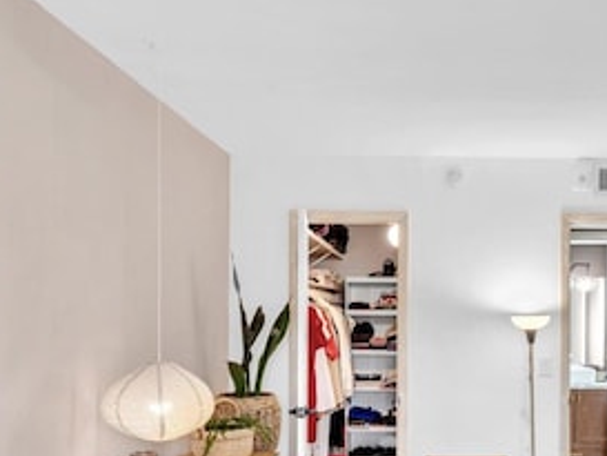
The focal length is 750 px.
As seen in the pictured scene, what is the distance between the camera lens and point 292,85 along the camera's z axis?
3.35 m

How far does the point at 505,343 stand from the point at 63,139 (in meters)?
2.75

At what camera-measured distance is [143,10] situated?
2.68 meters

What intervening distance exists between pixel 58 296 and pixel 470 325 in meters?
2.55

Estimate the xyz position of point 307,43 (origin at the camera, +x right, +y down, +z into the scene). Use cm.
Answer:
(4, -65, 286)

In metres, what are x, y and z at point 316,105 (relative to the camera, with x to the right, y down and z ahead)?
(0.08, -0.55, 3.61)

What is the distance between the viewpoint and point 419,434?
14.3ft

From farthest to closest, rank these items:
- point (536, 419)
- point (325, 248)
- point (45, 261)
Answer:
point (325, 248) → point (536, 419) → point (45, 261)

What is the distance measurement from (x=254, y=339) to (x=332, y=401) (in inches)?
56.1

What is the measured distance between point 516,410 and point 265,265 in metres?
1.77

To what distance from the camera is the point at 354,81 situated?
128 inches

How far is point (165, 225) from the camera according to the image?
3615mm

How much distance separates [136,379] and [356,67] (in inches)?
57.3

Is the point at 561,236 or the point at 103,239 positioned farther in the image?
the point at 561,236

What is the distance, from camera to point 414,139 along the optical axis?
413 centimetres

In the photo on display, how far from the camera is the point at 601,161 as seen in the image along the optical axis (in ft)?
14.3

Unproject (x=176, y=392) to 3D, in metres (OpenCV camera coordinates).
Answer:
(-0.43, 0.58, 2.65)

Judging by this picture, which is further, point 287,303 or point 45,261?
point 287,303

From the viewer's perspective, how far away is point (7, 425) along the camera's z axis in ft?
7.56

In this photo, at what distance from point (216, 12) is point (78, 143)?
69 centimetres

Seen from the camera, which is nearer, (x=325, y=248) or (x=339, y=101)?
(x=339, y=101)

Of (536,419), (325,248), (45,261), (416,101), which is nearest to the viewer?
(45,261)

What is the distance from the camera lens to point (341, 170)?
4.64m
